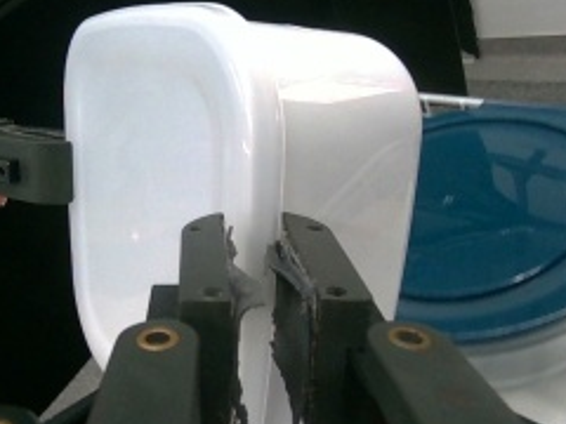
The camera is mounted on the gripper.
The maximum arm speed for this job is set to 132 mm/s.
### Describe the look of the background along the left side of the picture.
mostly black

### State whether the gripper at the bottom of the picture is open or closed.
slightly open

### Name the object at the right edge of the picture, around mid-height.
a blue lid

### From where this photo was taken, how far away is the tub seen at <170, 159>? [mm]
148 millimeters.

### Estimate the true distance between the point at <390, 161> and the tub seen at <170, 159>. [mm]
70 millimeters.

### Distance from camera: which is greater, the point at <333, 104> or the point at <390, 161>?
The point at <390, 161>.

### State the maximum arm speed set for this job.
132 mm/s

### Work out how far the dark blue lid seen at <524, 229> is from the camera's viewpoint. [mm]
233 millimeters.

